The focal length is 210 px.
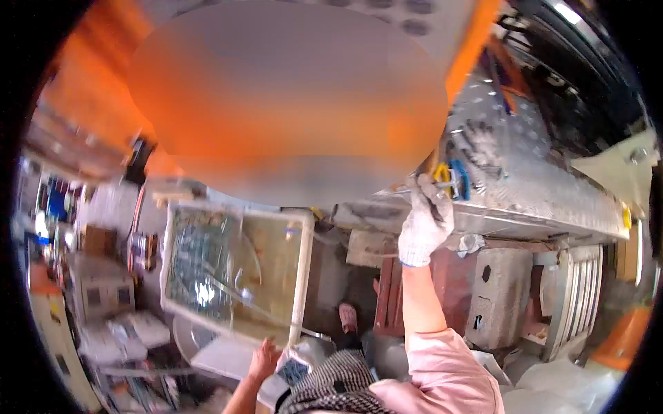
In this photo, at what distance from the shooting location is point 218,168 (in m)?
1.07

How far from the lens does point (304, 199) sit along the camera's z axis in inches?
41.23

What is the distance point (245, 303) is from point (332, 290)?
531 mm

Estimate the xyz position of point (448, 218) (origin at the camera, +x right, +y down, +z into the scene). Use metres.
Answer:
(0.154, 0.007, 0.279)

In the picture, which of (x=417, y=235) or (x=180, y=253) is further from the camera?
(x=180, y=253)

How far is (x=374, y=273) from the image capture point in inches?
48.86

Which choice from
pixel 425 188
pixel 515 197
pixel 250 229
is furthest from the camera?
pixel 250 229

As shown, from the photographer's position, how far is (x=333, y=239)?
1.27 m

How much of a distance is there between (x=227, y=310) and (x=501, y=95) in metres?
1.69

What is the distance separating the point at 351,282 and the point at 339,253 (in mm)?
191

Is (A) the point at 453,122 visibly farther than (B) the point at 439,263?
No

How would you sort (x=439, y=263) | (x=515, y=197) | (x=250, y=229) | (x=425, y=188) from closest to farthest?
(x=425, y=188), (x=515, y=197), (x=439, y=263), (x=250, y=229)

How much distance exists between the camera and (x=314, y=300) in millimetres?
1258

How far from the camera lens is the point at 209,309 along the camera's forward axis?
104.1cm

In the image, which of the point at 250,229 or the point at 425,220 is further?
the point at 250,229

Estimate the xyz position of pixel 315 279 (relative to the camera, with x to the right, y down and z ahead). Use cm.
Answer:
(-15.9, 40.5, 126.5)

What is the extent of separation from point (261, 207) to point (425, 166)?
2.909ft

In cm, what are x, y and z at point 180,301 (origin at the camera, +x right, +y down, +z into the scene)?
(-113.1, 61.5, 107.7)

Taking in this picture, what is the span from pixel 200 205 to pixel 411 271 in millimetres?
1296

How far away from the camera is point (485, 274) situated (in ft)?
2.12

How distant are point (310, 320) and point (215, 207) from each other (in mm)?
933

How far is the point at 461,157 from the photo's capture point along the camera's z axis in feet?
1.52

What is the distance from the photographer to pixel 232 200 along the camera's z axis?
3.600 ft
